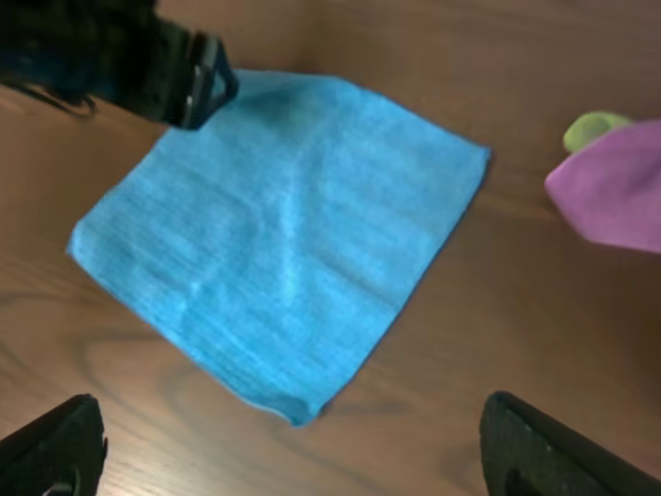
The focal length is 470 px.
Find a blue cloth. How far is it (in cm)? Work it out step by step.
Pixel: (262, 240)
Edge pixels: (179, 347), (370, 93)
Span in pixels = √((370 − 179)² + (347 − 93)²) = 318 px
Real span ≈ 30.2 cm
Distance from the camera = focal length × real span / span in pixels = 470 × 30.2 / 318 = 44.6 cm
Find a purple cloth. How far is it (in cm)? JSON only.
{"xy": [651, 193], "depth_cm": 34.8}
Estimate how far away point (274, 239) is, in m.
0.425
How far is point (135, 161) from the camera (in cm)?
48.2
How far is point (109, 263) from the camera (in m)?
0.443
